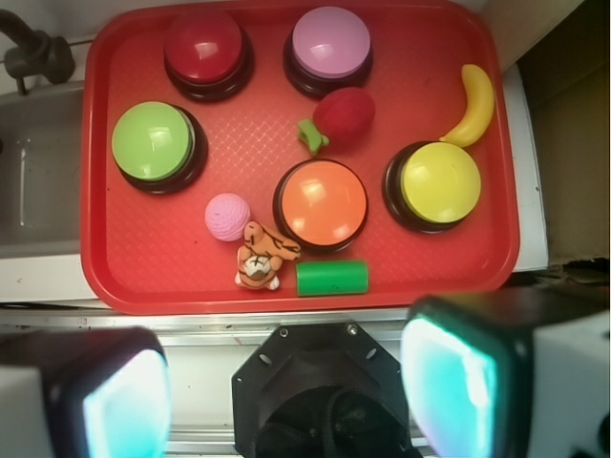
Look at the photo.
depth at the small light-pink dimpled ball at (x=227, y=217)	0.263 m
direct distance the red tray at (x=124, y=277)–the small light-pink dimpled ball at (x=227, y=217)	0.119 m
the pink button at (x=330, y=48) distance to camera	0.276 m
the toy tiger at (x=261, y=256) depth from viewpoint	0.271 m
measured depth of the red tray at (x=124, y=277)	0.290 m
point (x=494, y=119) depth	0.299 m
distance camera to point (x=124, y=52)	0.305 m
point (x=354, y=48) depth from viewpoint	0.275 m
